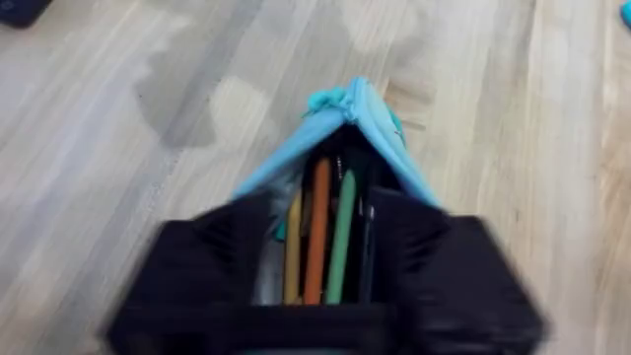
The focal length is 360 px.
From this vantage point, how far off is the surface at (10, 312)? Tell me briefly. The surface at (10, 312) sits about 223 mm away.
Depth reading at the surface at (287, 161)? Tell me briefly. I'd say 233 mm.
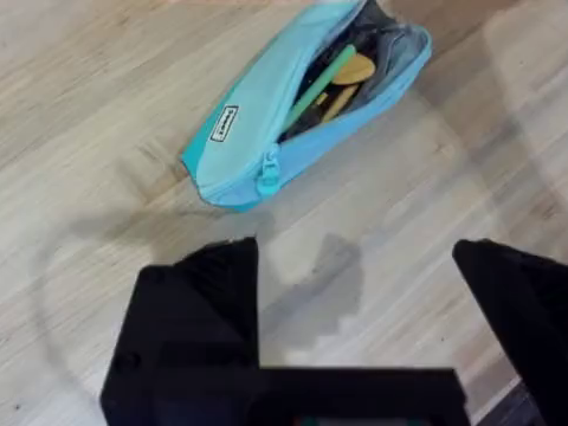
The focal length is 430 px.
From this vantage point, how far off is the surface at (507, 244)? Tell me briefly. The surface at (507, 244) sits about 457 mm away.
Depth reading at the surface at (344, 232)? Tell me briefly. I'd say 415 mm.
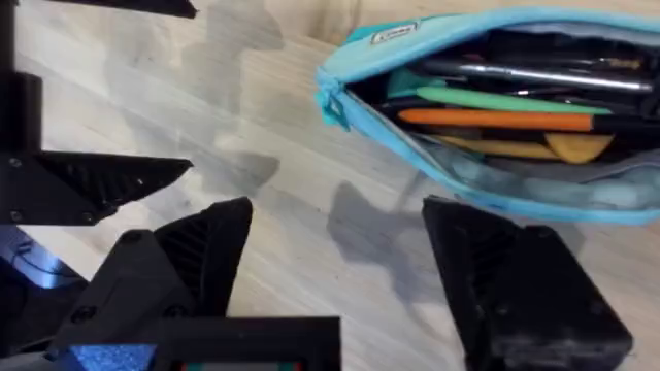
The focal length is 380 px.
From this vantage point, how far off is the surface at (123, 208)? Tell me briefly. The surface at (123, 208) sits about 437 mm away.
Depth reading at the surface at (209, 28)? Tell me briefly. I'd say 374 mm.
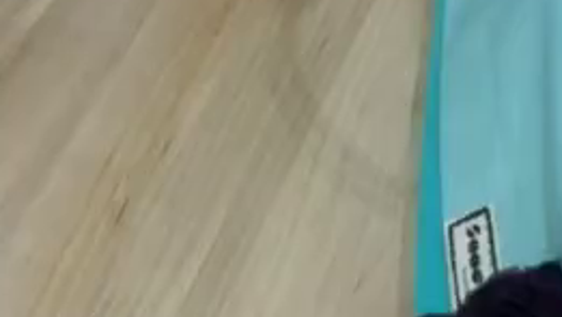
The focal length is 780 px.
From this vantage point, how far off is the surface at (164, 39)? Tell me briefly. The surface at (164, 39) sits about 352 mm away.
Depth reading at the surface at (205, 78)? Tell me briefly. I'd say 338 mm.
